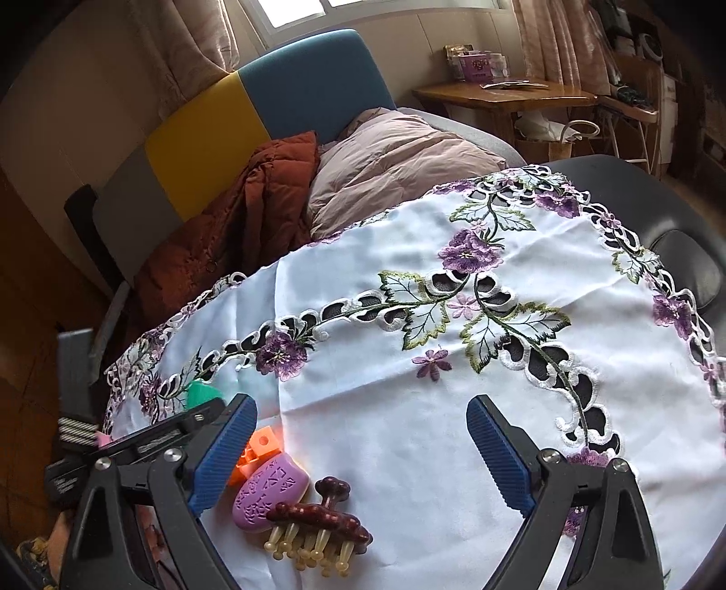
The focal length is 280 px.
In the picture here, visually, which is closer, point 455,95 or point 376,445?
point 376,445

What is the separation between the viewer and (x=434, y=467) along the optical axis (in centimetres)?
16.0

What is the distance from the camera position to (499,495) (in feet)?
0.432

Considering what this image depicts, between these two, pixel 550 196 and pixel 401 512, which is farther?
pixel 550 196

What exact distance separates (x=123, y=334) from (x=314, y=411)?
94.3 centimetres

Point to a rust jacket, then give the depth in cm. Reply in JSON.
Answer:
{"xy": [254, 213], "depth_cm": 49.1}

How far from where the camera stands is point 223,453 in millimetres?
79

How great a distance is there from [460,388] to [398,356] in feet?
0.183

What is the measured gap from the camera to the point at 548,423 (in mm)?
146

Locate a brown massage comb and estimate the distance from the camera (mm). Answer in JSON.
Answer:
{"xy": [317, 528], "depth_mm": 115}

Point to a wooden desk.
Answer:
[507, 95]

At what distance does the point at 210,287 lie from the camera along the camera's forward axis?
0.522m

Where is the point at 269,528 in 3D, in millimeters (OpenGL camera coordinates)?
(-66, -152, -151)

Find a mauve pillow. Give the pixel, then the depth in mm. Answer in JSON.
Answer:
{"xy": [394, 164], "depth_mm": 417}

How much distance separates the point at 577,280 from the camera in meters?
0.193

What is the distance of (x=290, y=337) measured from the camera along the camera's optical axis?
0.269 m

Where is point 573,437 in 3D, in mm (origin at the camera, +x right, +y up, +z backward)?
(141, -79, -132)

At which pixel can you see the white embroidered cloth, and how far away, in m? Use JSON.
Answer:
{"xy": [453, 408], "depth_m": 0.180}

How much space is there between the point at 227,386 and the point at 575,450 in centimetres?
30.6

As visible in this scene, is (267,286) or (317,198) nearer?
(267,286)

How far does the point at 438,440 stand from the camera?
6.71 inches

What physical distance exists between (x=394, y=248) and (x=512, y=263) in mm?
125
